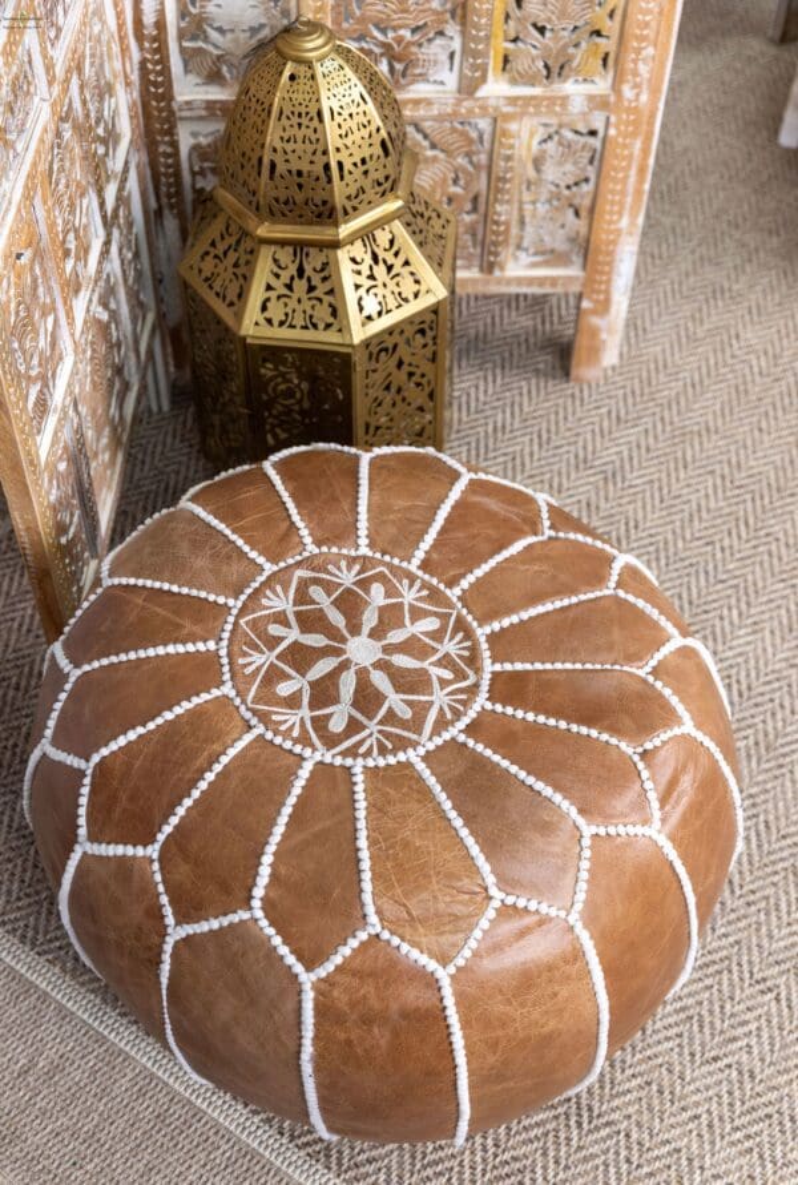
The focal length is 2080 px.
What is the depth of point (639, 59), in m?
1.82
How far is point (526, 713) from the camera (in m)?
1.50
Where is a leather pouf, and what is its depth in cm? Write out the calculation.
Position in the image: (383, 791)
Endpoints: (91, 600), (676, 983)
Size in pixels = √((676 - 91)² + (983 - 600)²) = 699 px
Real size ≈ 50.0 cm
Distance from the camera = focal length · real size / size in pixels = 2080 · 50.0 / 699 = 148.8 cm
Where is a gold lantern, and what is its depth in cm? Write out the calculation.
Position in the image: (315, 262)
Endpoints: (315, 23), (319, 438)
Size in pixels = √((319 - 315)² + (438 - 23)²) = 415 px
Real size ≈ 35.0 cm
Distance from the camera = focal length · real size / size in pixels = 2080 · 35.0 / 415 = 175.4 cm
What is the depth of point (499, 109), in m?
1.87
